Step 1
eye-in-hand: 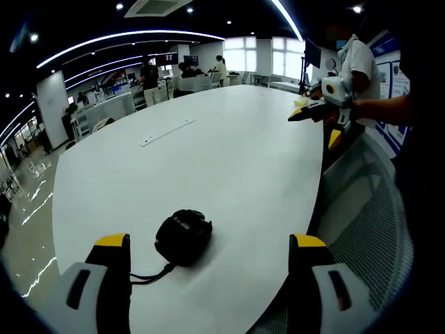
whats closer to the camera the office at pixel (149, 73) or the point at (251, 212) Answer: the point at (251, 212)
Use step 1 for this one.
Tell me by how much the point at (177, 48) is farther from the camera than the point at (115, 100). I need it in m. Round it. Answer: 4.0 m
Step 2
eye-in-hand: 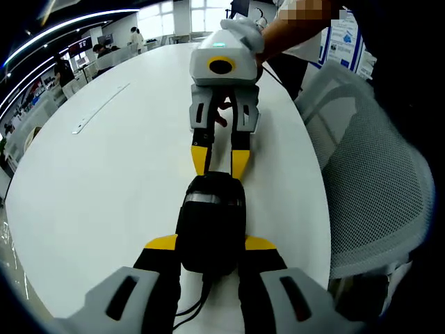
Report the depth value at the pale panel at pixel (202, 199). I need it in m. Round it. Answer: 0.1 m
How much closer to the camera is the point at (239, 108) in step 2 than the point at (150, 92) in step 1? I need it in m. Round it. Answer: 2.3 m
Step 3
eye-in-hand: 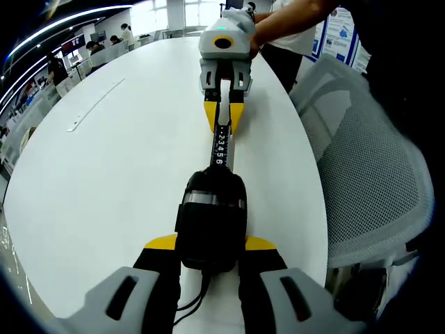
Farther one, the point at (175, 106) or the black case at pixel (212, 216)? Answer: the point at (175, 106)
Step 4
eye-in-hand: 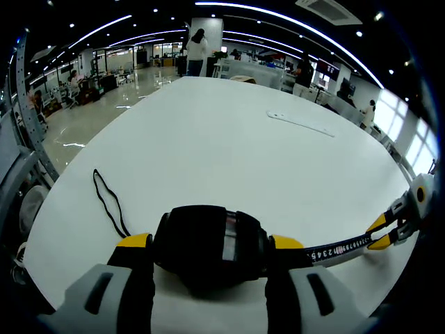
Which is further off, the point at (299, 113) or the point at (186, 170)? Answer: the point at (299, 113)
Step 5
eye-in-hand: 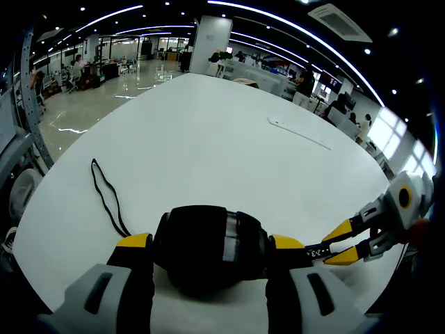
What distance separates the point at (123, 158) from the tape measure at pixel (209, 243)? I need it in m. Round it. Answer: 0.2 m
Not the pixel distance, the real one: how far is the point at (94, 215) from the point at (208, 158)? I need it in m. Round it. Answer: 0.2 m
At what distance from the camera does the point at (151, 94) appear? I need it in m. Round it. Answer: 0.4 m
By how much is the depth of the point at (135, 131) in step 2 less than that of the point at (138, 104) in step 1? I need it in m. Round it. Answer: 2.4 m
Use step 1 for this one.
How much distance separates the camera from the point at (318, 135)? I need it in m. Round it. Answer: 0.6 m
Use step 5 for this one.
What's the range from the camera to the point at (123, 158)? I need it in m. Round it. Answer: 0.2 m
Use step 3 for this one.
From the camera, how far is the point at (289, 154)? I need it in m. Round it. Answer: 0.2 m
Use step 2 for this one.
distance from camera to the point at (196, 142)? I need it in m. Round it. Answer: 0.2 m
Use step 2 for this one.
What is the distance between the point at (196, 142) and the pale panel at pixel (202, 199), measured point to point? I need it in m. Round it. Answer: 0.1 m
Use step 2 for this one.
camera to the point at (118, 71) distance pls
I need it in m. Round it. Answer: 0.6 m
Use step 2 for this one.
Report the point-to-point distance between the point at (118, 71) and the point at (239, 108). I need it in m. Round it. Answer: 0.9 m
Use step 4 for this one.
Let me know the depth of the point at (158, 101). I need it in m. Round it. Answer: 0.4 m
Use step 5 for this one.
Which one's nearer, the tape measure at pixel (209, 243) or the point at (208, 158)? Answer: the tape measure at pixel (209, 243)
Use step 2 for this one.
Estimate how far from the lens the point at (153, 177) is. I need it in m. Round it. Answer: 0.2 m
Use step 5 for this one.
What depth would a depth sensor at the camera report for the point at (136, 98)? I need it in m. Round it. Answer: 0.4 m
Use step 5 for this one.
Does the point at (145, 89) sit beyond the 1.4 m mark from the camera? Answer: yes
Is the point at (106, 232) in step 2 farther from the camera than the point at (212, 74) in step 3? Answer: no
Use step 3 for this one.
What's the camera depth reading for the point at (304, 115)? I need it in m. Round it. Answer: 0.3 m
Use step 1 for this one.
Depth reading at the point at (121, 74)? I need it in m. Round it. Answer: 4.3 m
